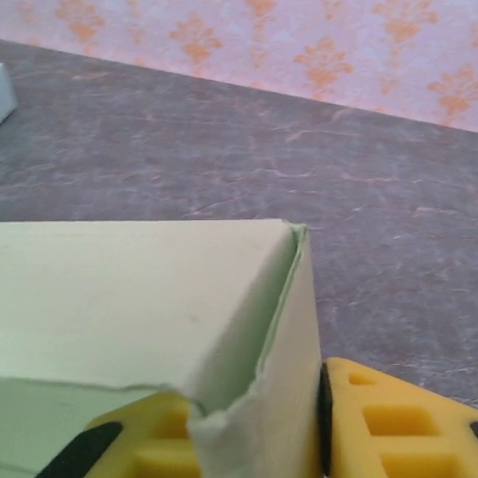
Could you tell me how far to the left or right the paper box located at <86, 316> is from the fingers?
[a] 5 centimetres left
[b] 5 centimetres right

[a]

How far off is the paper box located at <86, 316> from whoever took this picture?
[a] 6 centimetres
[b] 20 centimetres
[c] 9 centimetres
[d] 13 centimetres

[c]

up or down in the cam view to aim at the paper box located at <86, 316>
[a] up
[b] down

[a]

